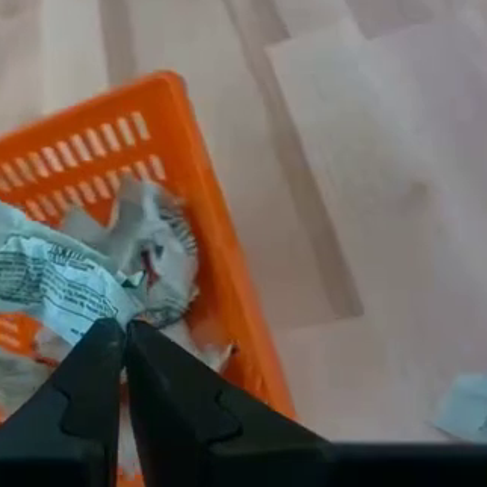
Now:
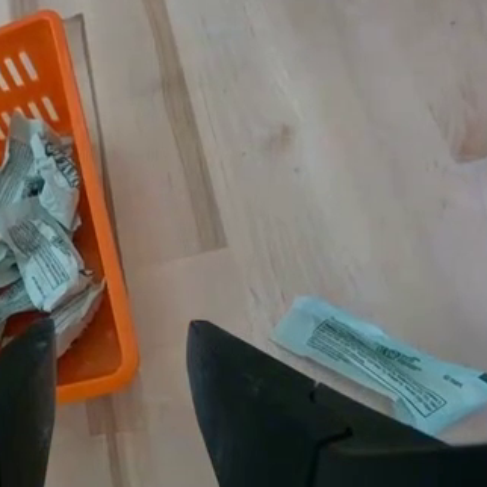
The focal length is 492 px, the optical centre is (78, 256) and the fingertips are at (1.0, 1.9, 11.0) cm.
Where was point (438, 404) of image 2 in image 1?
out of view
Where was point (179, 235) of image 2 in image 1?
[305, 300]
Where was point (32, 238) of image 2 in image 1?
[144, 307]
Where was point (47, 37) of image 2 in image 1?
[165, 96]
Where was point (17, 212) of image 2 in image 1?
[127, 275]
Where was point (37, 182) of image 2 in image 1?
[148, 244]
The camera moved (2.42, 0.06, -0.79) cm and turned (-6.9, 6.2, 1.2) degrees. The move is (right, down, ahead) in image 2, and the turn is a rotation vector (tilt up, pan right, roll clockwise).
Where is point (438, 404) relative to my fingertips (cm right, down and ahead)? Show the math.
In image 1: out of view, so can't triangulate
Estimated depth ≈ 14.9 cm
Right of the camera ≈ 11.1 cm
Down from the camera ≈ 4.6 cm
From the fingertips = (right, down, depth) - fingertips = (11.1, 4.6, 14.9) - (1.0, 1.9, 11.0) = (10.1, 2.7, 3.9) cm
Would the fingertips close on that exact spot? no
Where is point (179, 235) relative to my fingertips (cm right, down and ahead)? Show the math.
In image 1: (305, 300)
Lens distortion: small
Without the rotation = (305, 300) rotated by (6.9, -6.2, -1.2) degrees = (243, 236)
Parallax in x = 243 - 179 = 64 px
Pixels from centre = 243 - 78 = 165 px
Depth = (focal length * move right - pixels from centre * move ahead) / parallax = (492 * 2.42 - 165 * (-0.79)) / 64 = (1190.64 - (-130.35)) / 64 = 1320.99 / 64 = 20.6 cm
Right of the camera = (x - centre x) * depth / focal length = (179 - 78) * 20.6 / 492 = 4.2 cm
Down from the camera = (y - centre y) * depth / focal length = (235 - 256) * 20.6 / 492 = -0.9 cm
From the fingertips = (right, down, depth) - fingertips = (4.2, -0.9, 20.6) - (1.0, 1.9, 11.0) = (3.2, -2.8, 9.6) cm
Would the fingertips close on that exact spot? no
